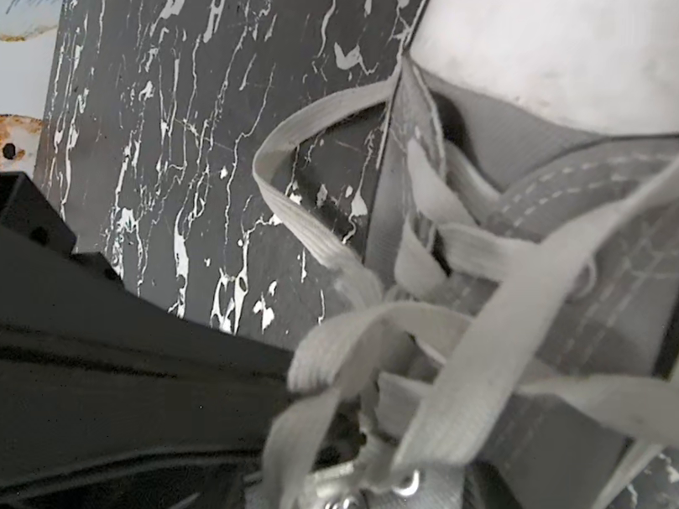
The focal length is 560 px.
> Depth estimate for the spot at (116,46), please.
Approximately 38.0 centimetres.
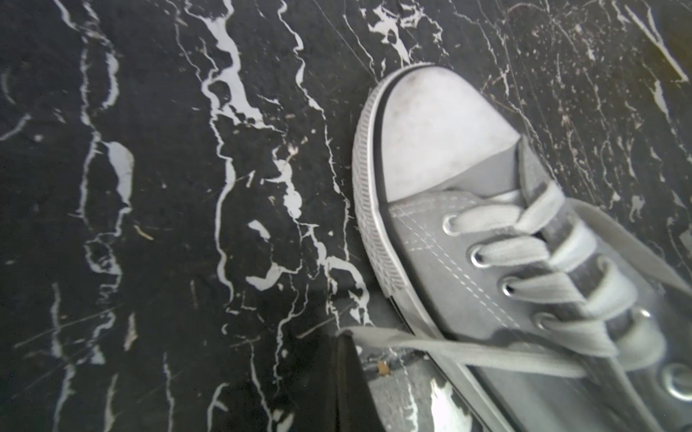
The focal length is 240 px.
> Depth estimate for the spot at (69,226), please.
Approximately 9.3 centimetres.
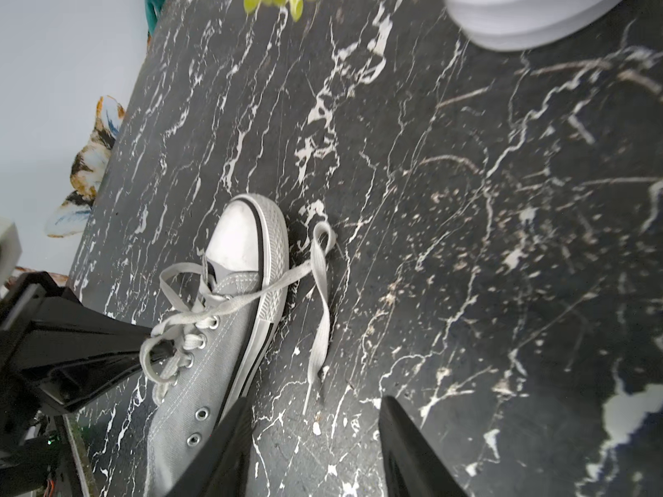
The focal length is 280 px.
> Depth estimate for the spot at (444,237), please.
Approximately 17.1 centimetres.
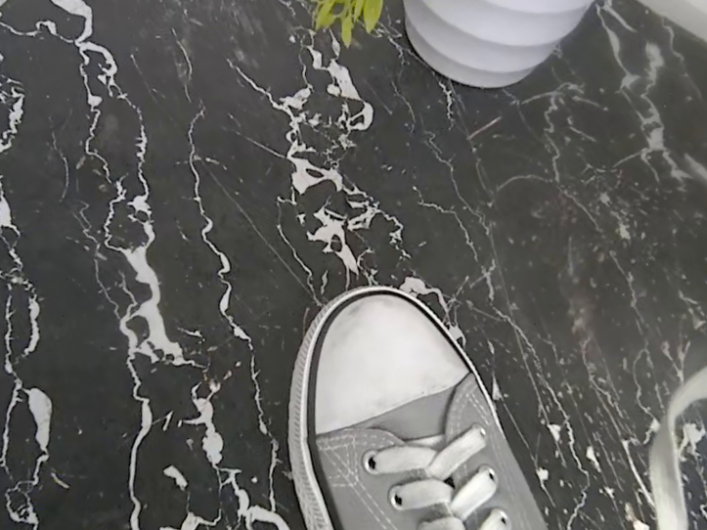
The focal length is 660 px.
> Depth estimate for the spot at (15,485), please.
Approximately 26.0 centimetres.
